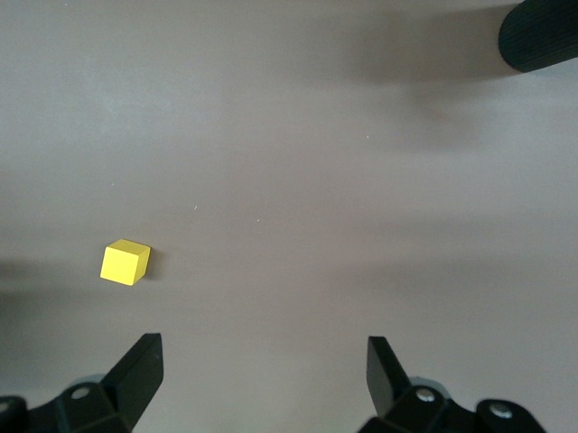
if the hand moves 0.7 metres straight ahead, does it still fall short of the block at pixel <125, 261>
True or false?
False.

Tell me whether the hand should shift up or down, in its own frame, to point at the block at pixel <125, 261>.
Down.

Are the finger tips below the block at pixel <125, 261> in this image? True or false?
True.

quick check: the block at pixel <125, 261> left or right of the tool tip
Left.

